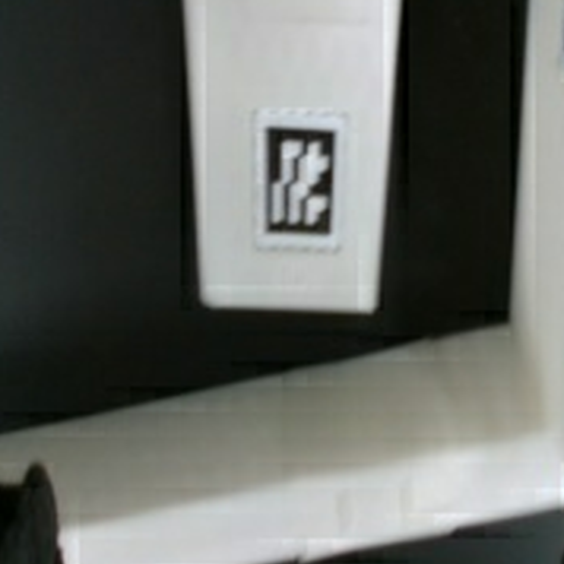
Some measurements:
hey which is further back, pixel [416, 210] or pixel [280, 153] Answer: pixel [416, 210]
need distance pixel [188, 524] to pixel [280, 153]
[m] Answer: around 0.074m
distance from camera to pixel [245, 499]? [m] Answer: around 0.160m
